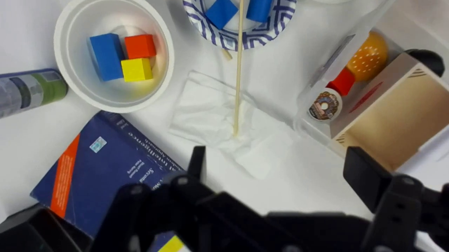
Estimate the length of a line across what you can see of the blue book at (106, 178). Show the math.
Actual size ≈ 18.7 cm
Edges: (69, 222), (144, 135)
Size in pixels = √((144 - 69)² + (222 - 135)²) = 115 px
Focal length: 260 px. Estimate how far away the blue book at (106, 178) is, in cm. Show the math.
Depth = focal length × actual size / size in pixels = 260 × 18.7 / 115 = 42.3 cm
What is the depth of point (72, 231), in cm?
40.7
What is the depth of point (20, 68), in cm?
39.5
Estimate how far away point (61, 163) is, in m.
0.393
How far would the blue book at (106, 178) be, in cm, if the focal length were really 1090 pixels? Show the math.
Depth = focal length × actual size / size in pixels = 1090 × 18.7 / 115 = 177.2 cm
